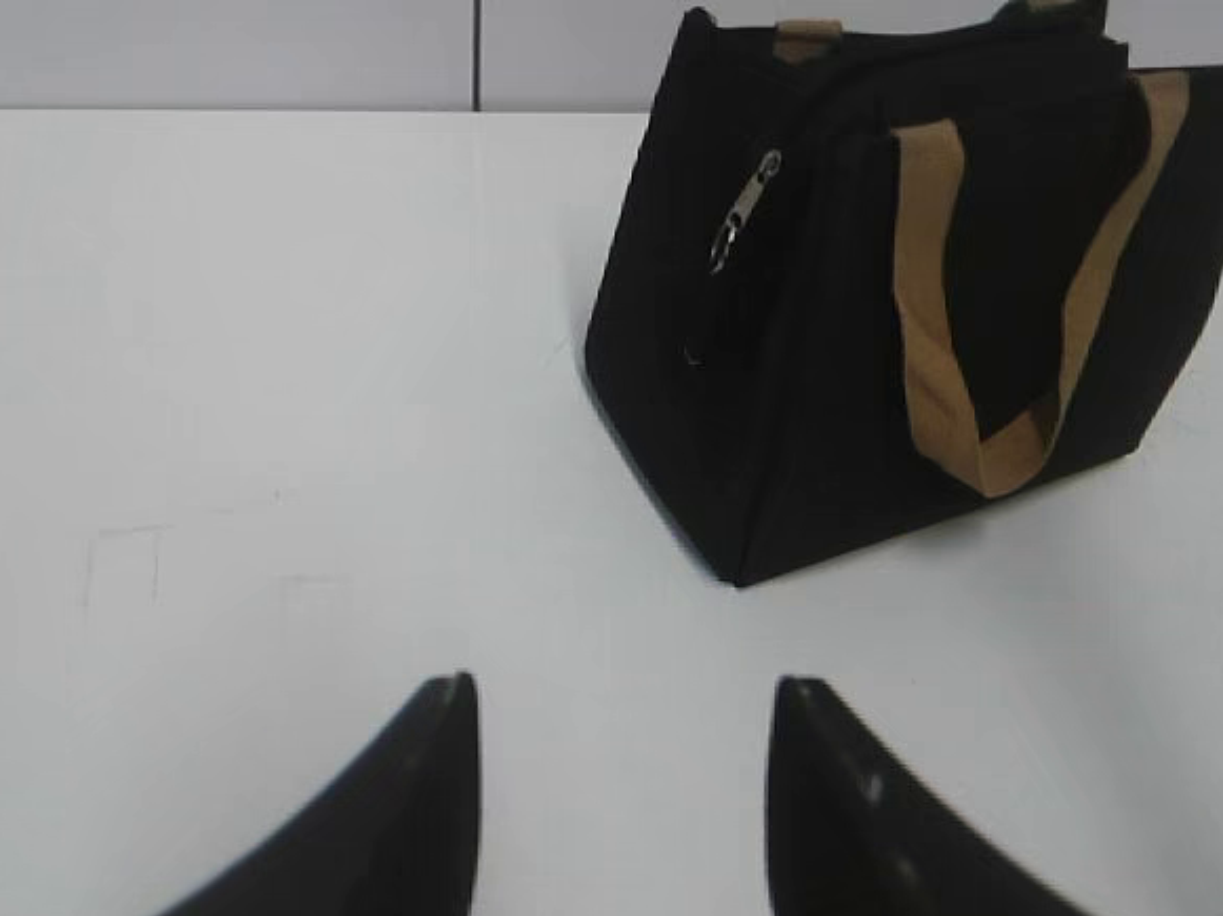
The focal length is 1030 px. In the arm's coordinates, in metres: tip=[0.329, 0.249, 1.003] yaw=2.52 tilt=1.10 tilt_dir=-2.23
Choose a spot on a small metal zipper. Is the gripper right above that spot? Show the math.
Small metal zipper: at (746, 211)
Spot straight below the gripper: below the picture
Error right in the picture ≈ 0.048 m
Error up in the picture ≈ 0.242 m
Picture right, in the arm's axes = (cos(yaw), sin(yaw)) = (cos(2.52), sin(2.52)) = (-0.813, 0.582)
Picture up, in the arm's axes = (-sin(yaw), cos(yaw)) = (-0.582, -0.813)
Move = error right × picture right + error up × picture up = 0.048 × (-0.813, 0.582) + 0.242 × (-0.582, -0.813) = (-0.180, -0.169) m
Goal = tip + move = (0.329, 0.249) + (-0.180, -0.169) = (0.149, 0.080) m
Length of the move = √((-0.180)² + (-0.169)²) = 0.247 m
Lined up (within 0.02 m)? 0.247 ≥ 0.02, so no
